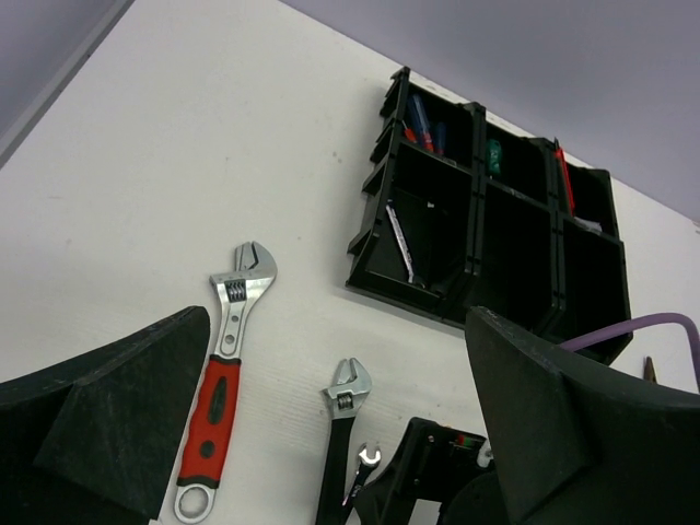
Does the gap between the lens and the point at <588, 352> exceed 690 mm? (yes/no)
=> no
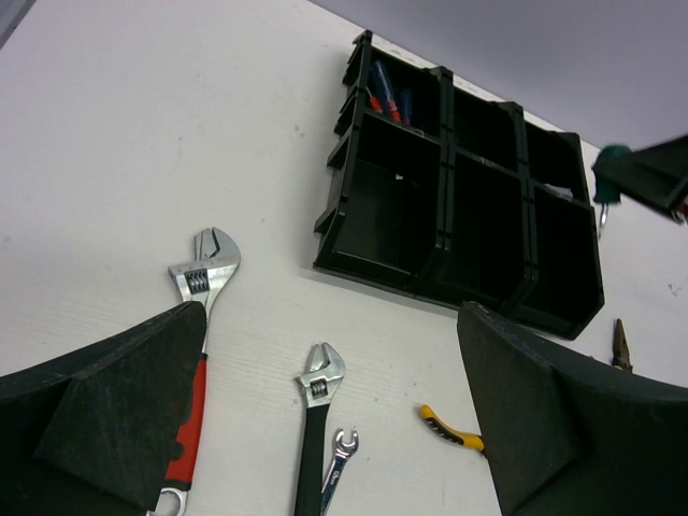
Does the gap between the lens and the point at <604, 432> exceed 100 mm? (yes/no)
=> no
